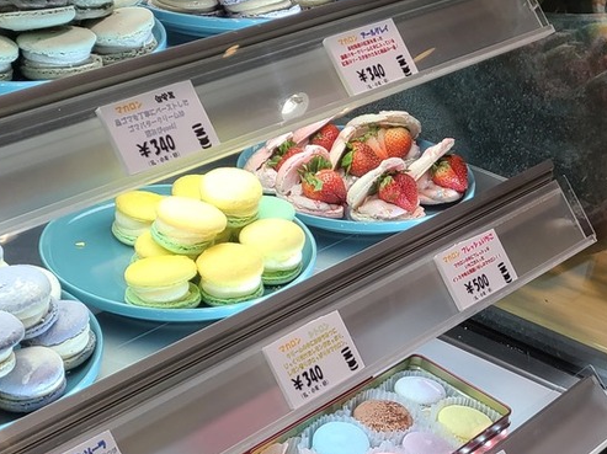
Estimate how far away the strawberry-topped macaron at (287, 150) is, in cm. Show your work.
Edges: (258, 178), (338, 128)
Physical span ~ 8.6 cm
Apparent span = sqrt((338 - 258)**2 + (178 - 128)**2) = 94 px
Focal length ~ 1340 px
Depth = focal length * physical span / apparent span = 1340 * 8.6 / 94 = 122.6 cm
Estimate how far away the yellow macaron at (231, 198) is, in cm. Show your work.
Edges: (199, 195), (263, 195)
Physical span ~ 5.3 cm
Apparent span = 263 - 199 = 64 px
Depth = focal length * physical span / apparent span = 1340 * 5.3 / 64 = 111.0 cm
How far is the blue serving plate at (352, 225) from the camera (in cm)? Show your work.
Edges: (234, 163), (478, 185)
Physical span ~ 22.9 cm
Apparent span = sqrt((478 - 234)**2 + (185 - 163)**2) = 245 px
Depth = focal length * physical span / apparent span = 1340 * 22.9 / 245 = 125.2 cm
